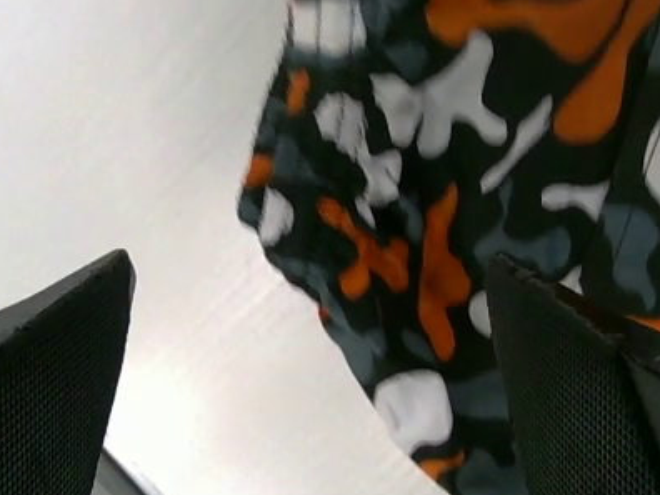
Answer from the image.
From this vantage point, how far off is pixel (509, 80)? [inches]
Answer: Approx. 7.8 in.
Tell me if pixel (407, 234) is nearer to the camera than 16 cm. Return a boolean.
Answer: False
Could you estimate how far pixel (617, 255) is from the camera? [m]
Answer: Approx. 0.215 m.
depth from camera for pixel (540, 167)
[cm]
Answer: Approx. 20.9 cm.
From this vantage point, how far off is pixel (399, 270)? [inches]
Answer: Approx. 9.0 in.
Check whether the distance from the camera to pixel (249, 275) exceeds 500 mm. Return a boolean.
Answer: False
